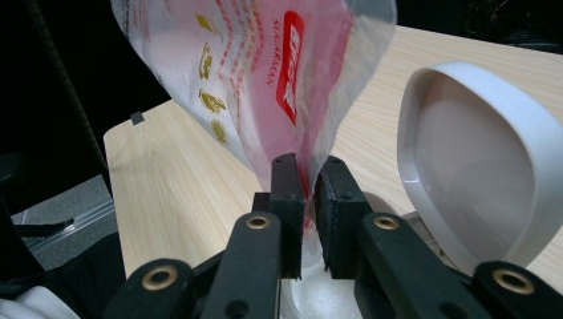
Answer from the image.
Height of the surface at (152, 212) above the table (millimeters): 0
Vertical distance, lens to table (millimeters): 237
